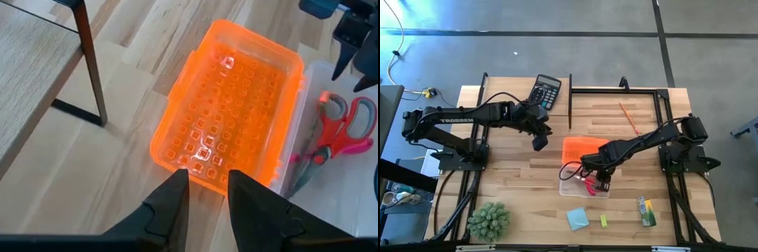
Question: Estimate how much forward motion is left before the fingertips draw level with the pink pen @ column 357, row 147. (Unit: cm) No need to be exact.
Answer: 22 centimetres

Question: Is the pink pen @ column 357, row 147 sitting left or right of the fingertips?
Answer: Right

